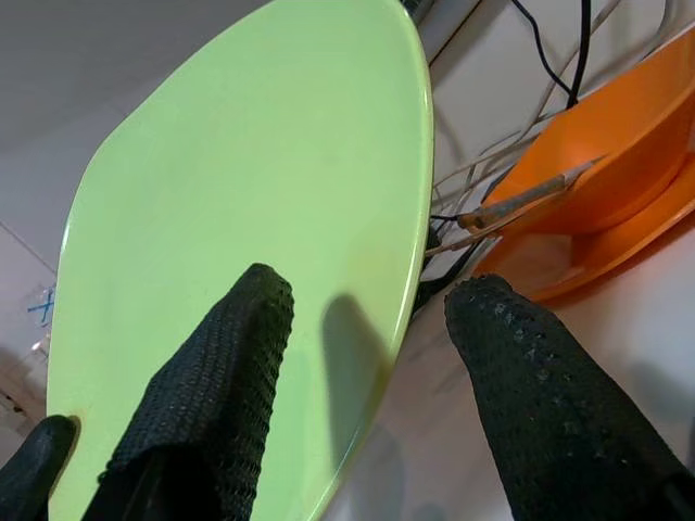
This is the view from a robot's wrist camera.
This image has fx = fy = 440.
Taking the spot at pixel (532,421) as the reference, the spot at pixel (395,496) is farther away by 0.21 metres.
Looking through the camera, the spot at pixel (677,136) is about 0.25 metres away.
The distance between the lens and the spot at pixel (260,279) is 0.09 metres.
The camera is separated from the spot at pixel (383,288) by 0.11 metres.
